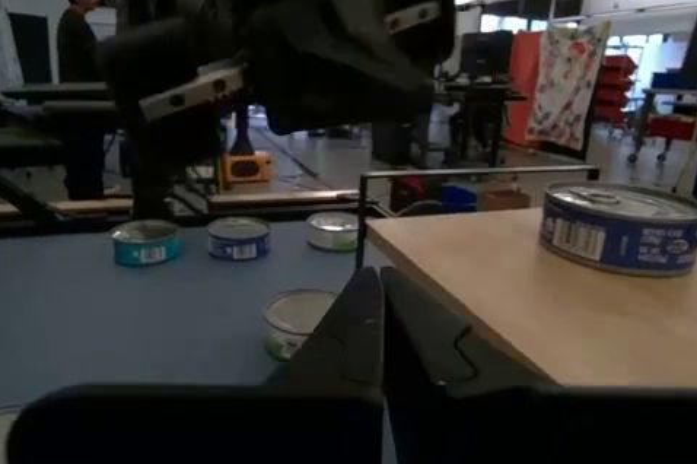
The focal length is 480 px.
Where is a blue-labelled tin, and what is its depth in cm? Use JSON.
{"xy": [145, 240], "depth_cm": 59.3}
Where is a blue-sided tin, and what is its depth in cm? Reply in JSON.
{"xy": [624, 228], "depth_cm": 24.8}
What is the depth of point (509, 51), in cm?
423.1
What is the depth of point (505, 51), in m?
4.248
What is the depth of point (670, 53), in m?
4.281
